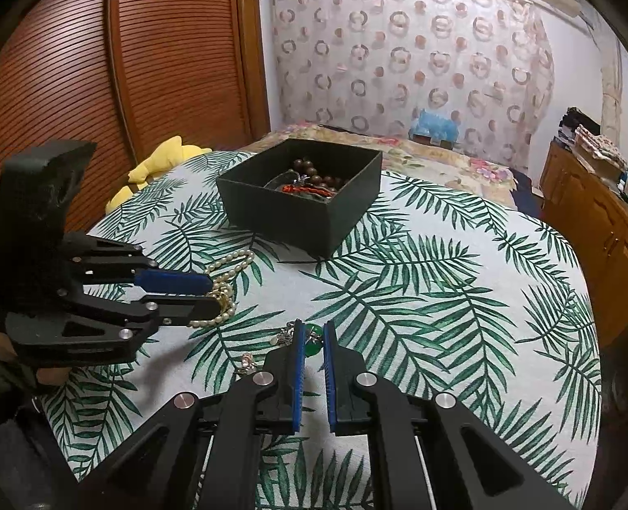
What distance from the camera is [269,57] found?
1.778 meters

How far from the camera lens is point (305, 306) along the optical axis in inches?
7.25

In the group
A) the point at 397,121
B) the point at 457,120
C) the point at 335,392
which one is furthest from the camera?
the point at 397,121

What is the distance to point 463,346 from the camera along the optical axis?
0.483ft

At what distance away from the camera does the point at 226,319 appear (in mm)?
179

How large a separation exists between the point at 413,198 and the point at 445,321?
170 millimetres

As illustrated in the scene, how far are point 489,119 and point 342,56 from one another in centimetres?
123.5

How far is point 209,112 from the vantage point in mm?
1037

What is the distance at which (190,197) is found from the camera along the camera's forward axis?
0.332 m

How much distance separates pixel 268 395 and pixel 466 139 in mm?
2133

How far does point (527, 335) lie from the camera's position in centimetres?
14.1

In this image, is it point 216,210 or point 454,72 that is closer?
point 216,210

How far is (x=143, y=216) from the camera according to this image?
1.023ft

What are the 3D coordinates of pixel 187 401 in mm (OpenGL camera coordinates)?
(-39, -44, -61)

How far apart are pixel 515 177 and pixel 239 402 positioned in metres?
1.474

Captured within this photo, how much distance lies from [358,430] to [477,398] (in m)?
0.112

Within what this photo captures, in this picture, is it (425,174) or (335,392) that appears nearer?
(335,392)

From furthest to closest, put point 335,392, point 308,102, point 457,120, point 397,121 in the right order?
point 308,102
point 397,121
point 457,120
point 335,392

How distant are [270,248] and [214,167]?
264mm

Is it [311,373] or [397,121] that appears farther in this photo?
[397,121]

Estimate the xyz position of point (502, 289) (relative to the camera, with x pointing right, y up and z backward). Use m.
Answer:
(0.166, -0.028, -0.177)

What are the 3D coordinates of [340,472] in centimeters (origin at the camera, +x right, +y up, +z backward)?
(1.4, -11.7, -9.9)

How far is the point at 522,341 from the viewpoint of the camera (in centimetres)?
13.9
